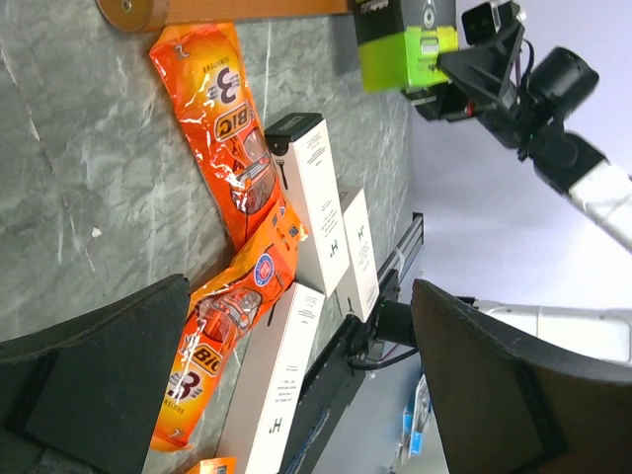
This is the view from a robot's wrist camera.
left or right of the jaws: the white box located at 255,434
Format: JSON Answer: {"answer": "left"}
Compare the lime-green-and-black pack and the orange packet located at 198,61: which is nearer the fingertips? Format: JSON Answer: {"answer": "orange packet"}
